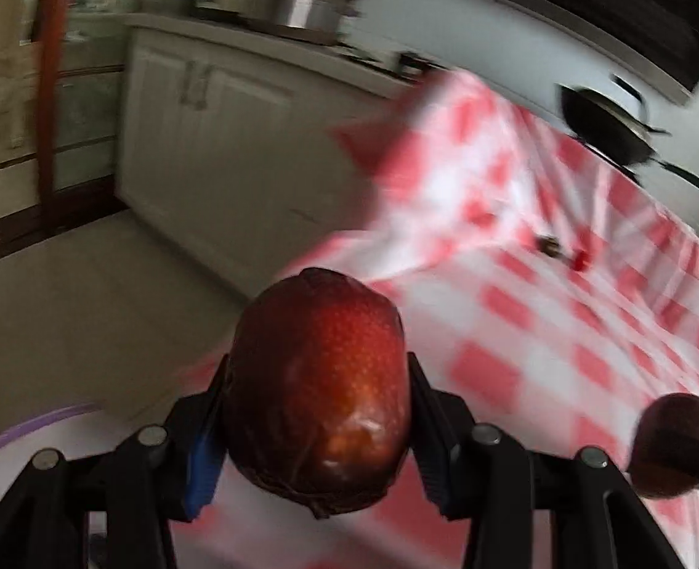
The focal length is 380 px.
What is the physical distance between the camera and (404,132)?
0.933 feet

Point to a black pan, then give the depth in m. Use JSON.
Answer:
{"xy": [606, 122], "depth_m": 0.642}

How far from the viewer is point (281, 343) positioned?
0.087m

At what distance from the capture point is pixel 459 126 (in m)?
0.326

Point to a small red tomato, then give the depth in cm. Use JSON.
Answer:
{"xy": [579, 262], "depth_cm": 52.4}

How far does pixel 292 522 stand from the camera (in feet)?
0.475

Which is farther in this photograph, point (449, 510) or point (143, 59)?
point (143, 59)

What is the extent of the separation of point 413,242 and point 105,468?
26.8 cm

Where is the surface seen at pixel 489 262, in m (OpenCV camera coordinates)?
(0.156, -0.024, 0.402)

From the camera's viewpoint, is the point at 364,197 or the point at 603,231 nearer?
the point at 364,197

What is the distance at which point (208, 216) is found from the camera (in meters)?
1.034

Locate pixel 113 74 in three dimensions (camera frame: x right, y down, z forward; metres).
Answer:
(-0.841, -0.759, 1.017)

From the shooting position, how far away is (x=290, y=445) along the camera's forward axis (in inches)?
2.95

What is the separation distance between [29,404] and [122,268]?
572 millimetres

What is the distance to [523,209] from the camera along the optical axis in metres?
0.517

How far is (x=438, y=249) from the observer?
333mm

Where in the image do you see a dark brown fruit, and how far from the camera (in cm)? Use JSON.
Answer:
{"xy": [547, 246], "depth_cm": 51.4}

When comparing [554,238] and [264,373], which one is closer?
[264,373]

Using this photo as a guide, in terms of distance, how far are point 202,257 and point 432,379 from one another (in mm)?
1030

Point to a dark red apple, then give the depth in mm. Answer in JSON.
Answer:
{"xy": [316, 388], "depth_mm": 79}
